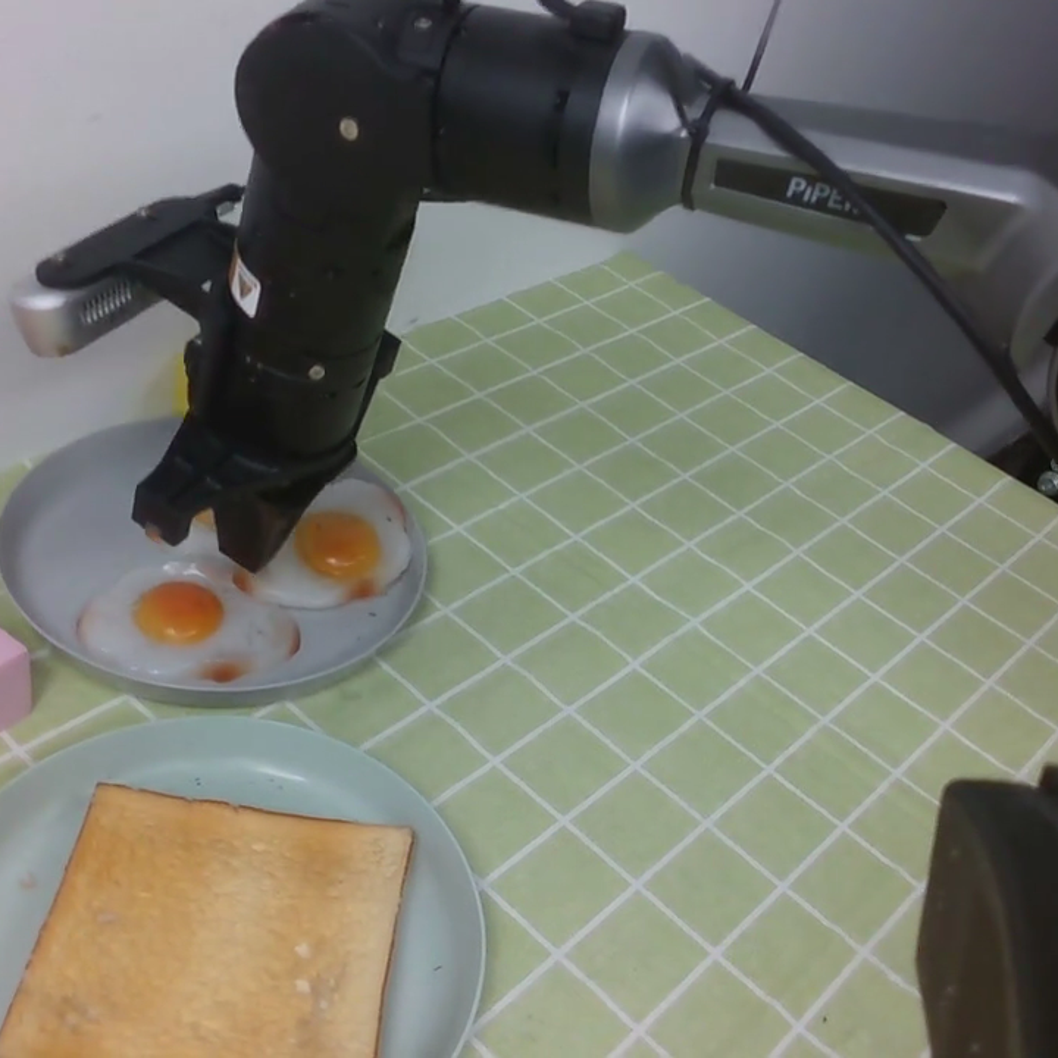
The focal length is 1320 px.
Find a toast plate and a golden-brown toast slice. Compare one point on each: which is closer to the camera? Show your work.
Toast plate: at (274, 766), depth: about 51.3 cm
Golden-brown toast slice: at (215, 945), depth: about 43.7 cm
Comparison: 43.7 < 51.3
Answer: golden-brown toast slice
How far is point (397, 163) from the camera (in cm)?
39.7
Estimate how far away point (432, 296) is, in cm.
81.3
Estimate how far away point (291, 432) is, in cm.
48.3
